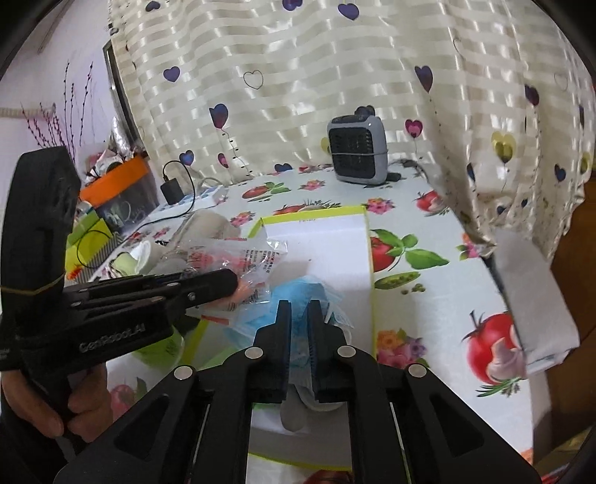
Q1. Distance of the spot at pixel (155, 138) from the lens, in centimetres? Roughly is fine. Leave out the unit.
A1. 55

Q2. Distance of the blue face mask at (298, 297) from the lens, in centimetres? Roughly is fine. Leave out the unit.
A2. 13

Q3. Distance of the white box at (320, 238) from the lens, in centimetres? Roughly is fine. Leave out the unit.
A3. 31

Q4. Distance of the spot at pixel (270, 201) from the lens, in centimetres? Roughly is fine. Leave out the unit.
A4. 46

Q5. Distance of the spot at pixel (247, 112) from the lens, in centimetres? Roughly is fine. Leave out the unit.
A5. 48

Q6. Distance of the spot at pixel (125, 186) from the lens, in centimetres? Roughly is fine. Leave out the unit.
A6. 56

